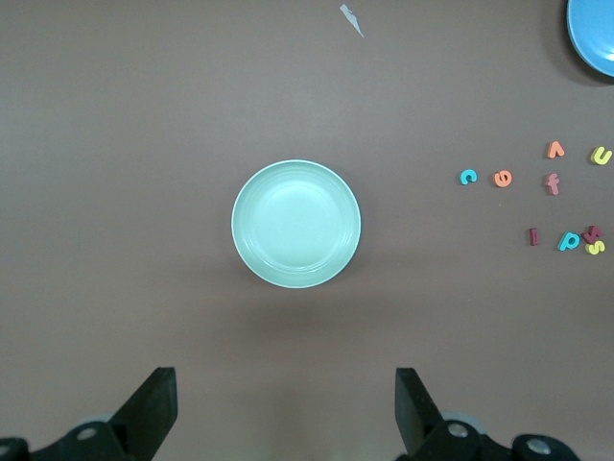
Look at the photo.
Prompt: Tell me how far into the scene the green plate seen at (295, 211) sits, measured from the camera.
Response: 58.3 centimetres

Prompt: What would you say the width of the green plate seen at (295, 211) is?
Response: 19.6 centimetres

